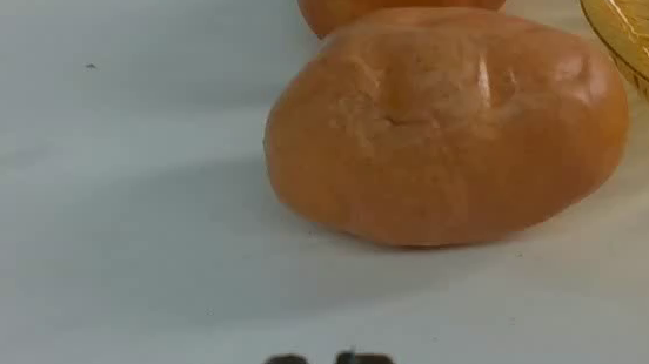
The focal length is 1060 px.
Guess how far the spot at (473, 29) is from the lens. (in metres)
0.263 m.
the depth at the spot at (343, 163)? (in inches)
10.3 in.
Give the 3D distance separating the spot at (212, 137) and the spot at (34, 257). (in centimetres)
6.8 cm.
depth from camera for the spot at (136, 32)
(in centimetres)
37.5 cm.
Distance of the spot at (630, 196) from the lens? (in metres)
0.310 m.
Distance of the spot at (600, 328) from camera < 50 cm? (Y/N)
Y.
